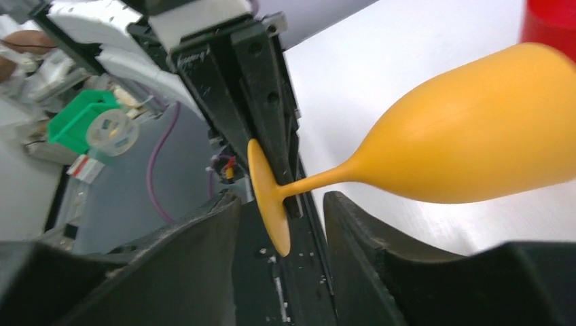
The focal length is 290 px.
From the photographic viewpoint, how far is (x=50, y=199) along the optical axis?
83.34 inches

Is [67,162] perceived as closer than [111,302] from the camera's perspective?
No

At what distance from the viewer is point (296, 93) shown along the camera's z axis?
563mm

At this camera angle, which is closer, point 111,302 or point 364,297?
point 111,302

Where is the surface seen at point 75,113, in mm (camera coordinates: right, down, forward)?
(-563, -130, 775)

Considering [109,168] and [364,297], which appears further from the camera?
[109,168]

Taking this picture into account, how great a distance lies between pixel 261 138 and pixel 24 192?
253.1 cm

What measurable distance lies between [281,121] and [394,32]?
45.2cm

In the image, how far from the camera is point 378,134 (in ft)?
0.558

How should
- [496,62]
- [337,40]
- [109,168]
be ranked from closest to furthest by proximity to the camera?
[496,62], [337,40], [109,168]

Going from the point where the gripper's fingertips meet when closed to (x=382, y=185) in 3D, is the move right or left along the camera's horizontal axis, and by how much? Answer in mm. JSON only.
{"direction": "right", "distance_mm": 59}

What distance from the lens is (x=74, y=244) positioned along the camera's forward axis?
1.990 feet

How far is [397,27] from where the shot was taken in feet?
1.771

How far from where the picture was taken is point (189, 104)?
1.412 ft

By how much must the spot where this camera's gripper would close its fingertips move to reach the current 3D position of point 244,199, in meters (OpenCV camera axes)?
(-0.064, 0.043, 0.331)

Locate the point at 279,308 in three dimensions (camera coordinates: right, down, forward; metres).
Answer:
(-0.008, 0.184, 0.367)

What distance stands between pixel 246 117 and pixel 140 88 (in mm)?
585

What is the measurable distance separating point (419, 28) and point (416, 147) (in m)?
0.459

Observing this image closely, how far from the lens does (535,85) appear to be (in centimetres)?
13.8

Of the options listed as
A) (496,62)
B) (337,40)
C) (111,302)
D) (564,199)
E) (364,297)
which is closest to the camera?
(111,302)

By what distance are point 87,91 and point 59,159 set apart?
182.0 centimetres

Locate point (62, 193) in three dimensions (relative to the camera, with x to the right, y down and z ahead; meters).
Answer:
(-1.680, 0.242, 2.177)

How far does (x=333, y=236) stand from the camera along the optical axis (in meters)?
0.115

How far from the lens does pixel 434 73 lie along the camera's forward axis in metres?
0.452

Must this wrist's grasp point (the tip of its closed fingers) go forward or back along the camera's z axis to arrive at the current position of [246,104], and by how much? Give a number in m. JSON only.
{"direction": "forward", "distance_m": 0.041}

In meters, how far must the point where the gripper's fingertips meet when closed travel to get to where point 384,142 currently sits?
0.066

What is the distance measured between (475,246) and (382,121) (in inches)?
9.27
